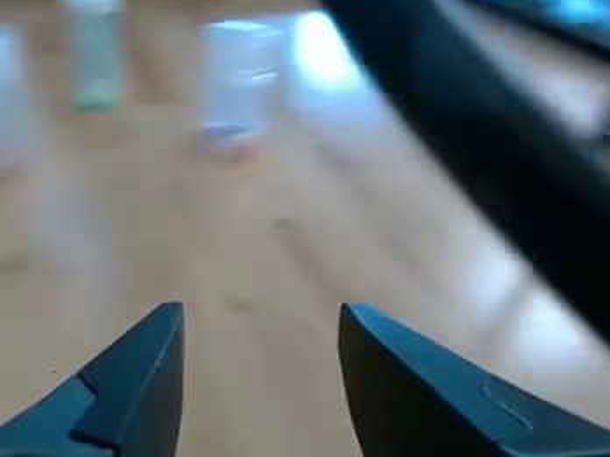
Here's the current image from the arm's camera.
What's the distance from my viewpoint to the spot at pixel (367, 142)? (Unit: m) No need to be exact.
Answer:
Close to 0.35 m.
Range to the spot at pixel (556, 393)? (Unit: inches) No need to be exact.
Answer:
About 8 in from the camera.
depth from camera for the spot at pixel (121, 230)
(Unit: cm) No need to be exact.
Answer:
24 cm or so.
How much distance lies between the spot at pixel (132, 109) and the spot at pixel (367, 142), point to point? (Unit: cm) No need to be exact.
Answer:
They're about 14 cm apart.
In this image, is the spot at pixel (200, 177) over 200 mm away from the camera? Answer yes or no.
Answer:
Yes
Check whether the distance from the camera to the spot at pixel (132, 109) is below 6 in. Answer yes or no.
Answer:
No
